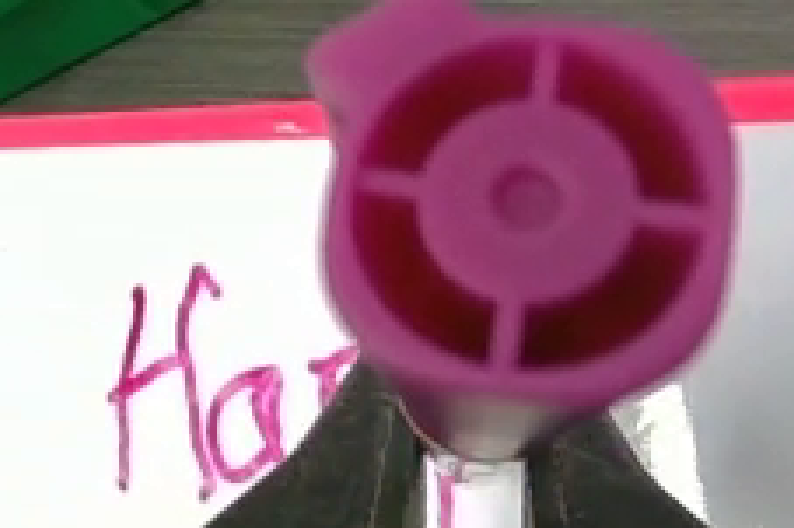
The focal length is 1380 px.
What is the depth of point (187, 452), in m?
0.24
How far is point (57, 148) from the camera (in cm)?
24.4
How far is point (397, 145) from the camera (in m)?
0.05
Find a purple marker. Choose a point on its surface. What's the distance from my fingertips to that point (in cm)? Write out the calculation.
Where the fingertips would meet: at (476, 389), depth ≈ 14.9 cm
Purple marker: at (533, 204), depth ≈ 5.3 cm
Forward = object depth − fingertip depth = 5.3 − 14.9 = -9.6 cm
Right of the fingertips ≈ 0.4 cm
Down from the fingertips ≈ -1.9 cm
Total distance = √(forward² + right² + down²) = √((-9.6)² + 0.4² + (-1.9)²) = 9.8 cm
